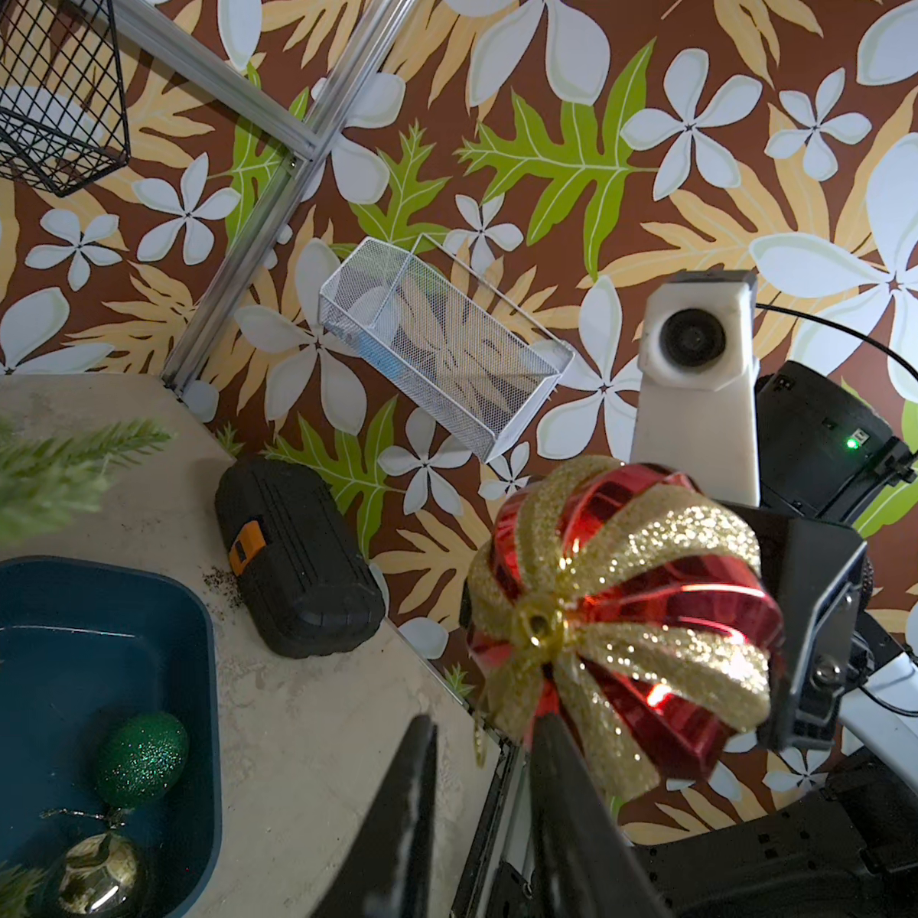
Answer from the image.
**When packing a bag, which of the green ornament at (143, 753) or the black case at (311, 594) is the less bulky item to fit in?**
the green ornament

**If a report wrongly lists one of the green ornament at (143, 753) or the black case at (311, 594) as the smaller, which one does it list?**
the black case

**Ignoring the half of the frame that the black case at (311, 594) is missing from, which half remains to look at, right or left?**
left

